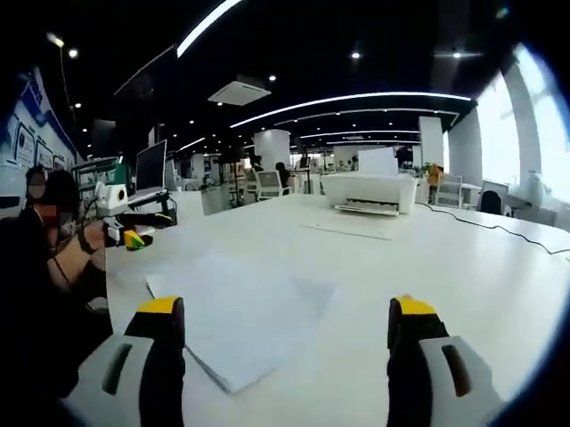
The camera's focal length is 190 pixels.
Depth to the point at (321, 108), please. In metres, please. Approximately 4.608 metres.
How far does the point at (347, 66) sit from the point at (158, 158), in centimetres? Best guess: 332.5 centimetres.
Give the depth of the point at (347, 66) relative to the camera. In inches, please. Maybe 92.8 inches.
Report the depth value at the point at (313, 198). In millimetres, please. Close to 1078 millimetres.
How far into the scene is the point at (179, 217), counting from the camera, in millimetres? 1878 millimetres from the camera.
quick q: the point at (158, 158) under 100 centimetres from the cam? yes
